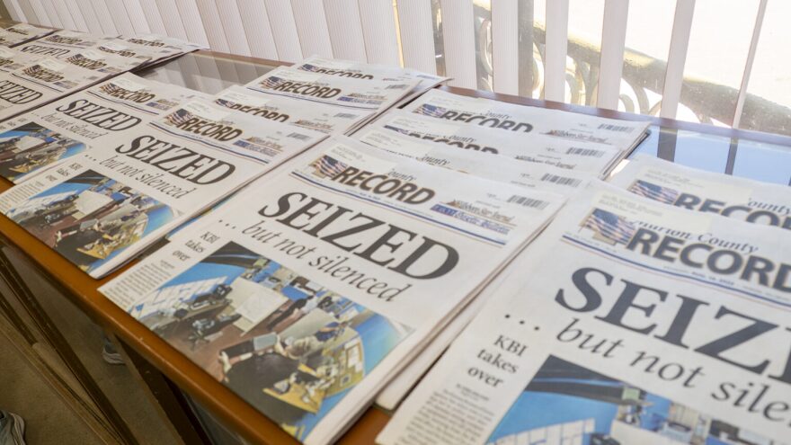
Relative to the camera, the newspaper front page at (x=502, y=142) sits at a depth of 87.7 centimetres.
